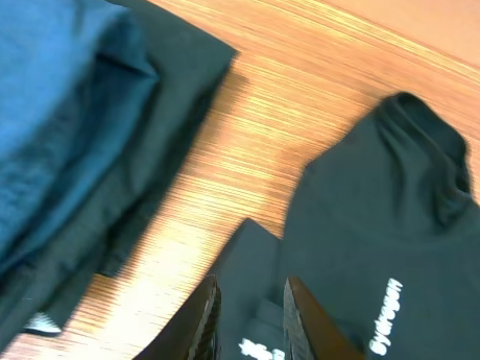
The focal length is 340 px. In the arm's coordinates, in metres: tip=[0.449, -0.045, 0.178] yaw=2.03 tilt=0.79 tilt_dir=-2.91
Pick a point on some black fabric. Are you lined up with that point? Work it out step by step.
Black fabric: at (44, 286)
Spot straight below the gripper: (202, 284)
Offset right in the image ≈ -0.095 m
Offset up in the image ≈ -0.001 m
Image right, in the arm's axes = (cos(yaw), sin(yaw)) = (cos(2.03), sin(2.03)) = (-0.443, 0.896)
Image up, in the arm's axes = (-sin(yaw), cos(yaw)) = (-0.896, -0.443)
Move = offset right * image right + offset up * image up = -0.095 * (-0.443, 0.896) + (-0.001) * (-0.896, -0.443) = (0.043, -0.085) m
New position = tip + move = (0.449, -0.045) + (0.043, -0.085) = (0.492, -0.130) m
Distance to move = sqrt(0.043^2 + (-0.085)^2) = 0.095 m
Lined up (within 0.02 m)? 0.095 >= 0.02, so no
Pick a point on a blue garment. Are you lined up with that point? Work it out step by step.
Blue garment: at (38, 73)
Spot straight below the gripper: (202, 284)
Offset right in the image ≈ -0.098 m
Offset up in the image ≈ 0.106 m
Image right, in the arm's axes = (cos(yaw), sin(yaw)) = (cos(2.03), sin(2.03)) = (-0.443, 0.896)
Image up, in the arm's axes = (-sin(yaw), cos(yaw)) = (-0.896, -0.443)
Move = offset right * image right + offset up * image up = -0.098 * (-0.443, 0.896) + 0.106 * (-0.896, -0.443) = (-0.052, -0.135) m
New position = tip + move = (0.449, -0.045) + (-0.052, -0.135) = (0.397, -0.180) m
Distance to move = sqrt((-0.052)^2 + (-0.135)^2) = 0.145 m
Lined up (within 0.02 m)? 0.145 >= 0.02, so no
